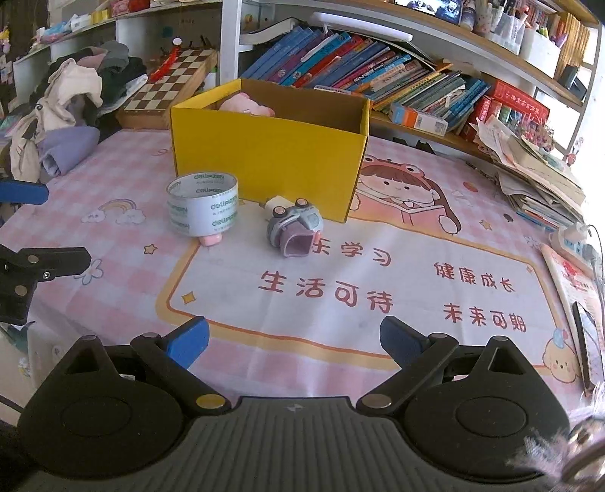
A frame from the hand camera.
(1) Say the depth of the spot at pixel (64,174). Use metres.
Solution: 0.379
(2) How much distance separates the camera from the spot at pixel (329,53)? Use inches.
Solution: 22.1
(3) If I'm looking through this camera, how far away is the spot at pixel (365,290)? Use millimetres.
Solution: 278
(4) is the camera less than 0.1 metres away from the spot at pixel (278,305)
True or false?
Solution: false
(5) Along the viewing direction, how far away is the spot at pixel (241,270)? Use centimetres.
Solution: 27.8
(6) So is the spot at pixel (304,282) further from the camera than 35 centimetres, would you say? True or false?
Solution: false
